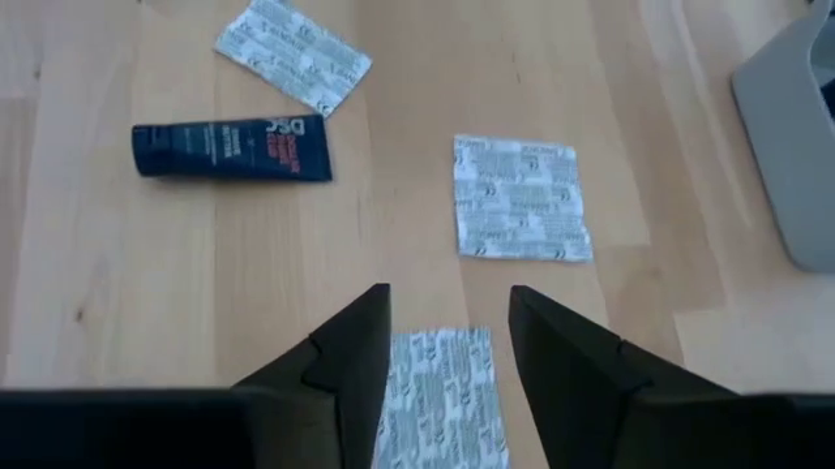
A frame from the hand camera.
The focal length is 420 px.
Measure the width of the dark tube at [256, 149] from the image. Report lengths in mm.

32 mm

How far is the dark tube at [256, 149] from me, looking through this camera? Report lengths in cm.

24.1 cm

